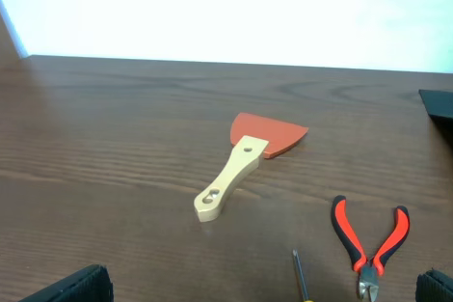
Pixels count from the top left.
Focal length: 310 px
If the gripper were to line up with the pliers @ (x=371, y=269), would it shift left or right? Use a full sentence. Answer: With the gripper as reference, the pliers @ (x=371, y=269) sits to the right.
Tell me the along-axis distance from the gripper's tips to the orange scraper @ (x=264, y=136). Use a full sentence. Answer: The approach depth from the fingertips to the orange scraper @ (x=264, y=136) is about 0.297 m.
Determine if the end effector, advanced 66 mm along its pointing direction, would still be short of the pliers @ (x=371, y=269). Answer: Yes.
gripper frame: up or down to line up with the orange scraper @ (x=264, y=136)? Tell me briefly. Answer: The gripper should go down.
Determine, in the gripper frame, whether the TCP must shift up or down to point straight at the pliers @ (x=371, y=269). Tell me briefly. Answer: It's down.
